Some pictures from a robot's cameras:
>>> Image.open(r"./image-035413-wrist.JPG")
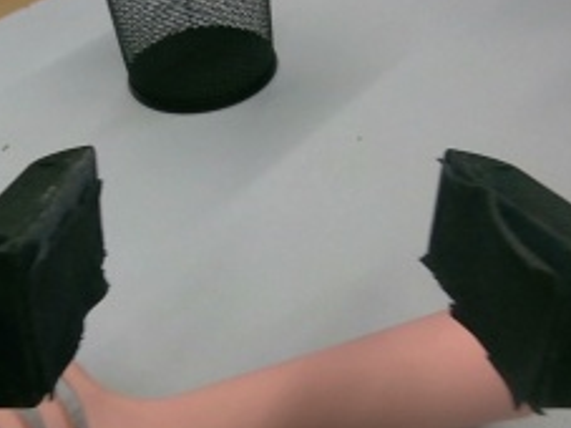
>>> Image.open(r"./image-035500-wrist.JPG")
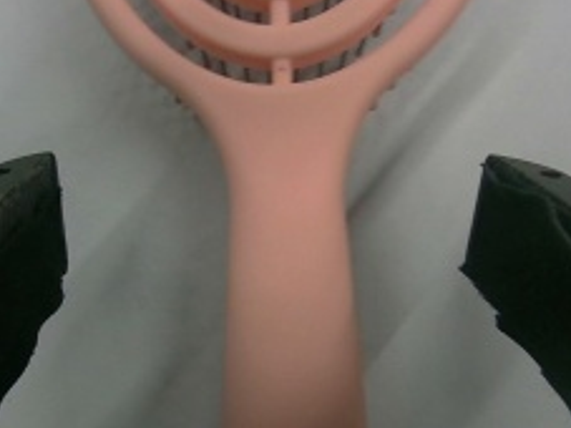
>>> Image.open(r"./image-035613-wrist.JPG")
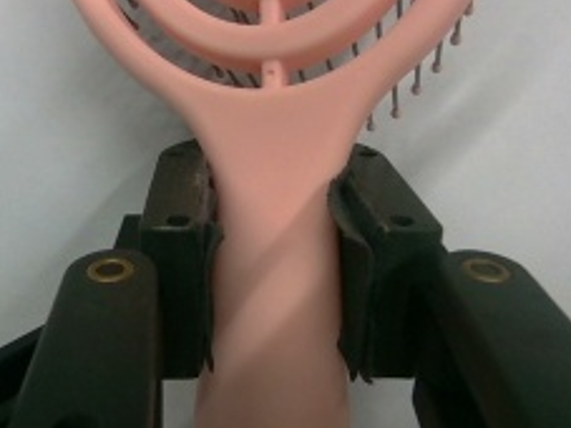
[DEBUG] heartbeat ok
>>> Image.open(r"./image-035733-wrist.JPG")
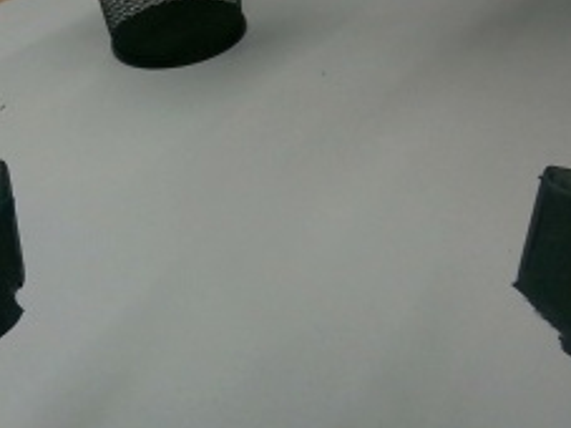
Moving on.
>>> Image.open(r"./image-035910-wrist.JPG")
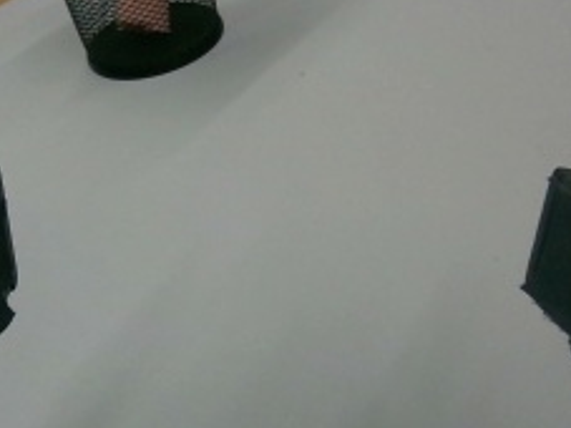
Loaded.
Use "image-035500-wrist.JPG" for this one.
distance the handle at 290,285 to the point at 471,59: 0.08 m
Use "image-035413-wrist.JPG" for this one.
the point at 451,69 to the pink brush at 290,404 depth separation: 0.15 m
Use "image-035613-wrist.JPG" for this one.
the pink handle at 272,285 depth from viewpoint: 0.08 m
